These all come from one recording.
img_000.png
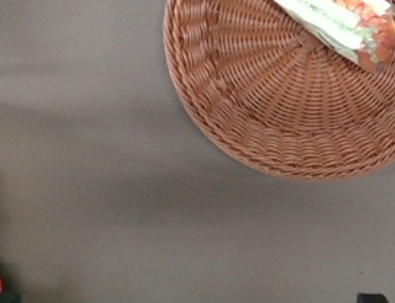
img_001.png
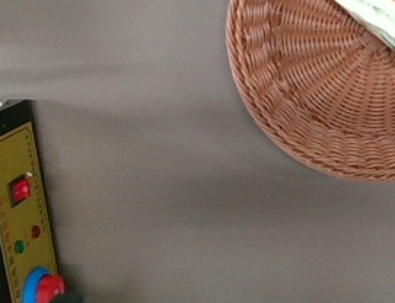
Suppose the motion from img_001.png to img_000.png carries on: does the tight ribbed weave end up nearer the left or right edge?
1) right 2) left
2
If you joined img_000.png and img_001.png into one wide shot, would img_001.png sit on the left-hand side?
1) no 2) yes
2
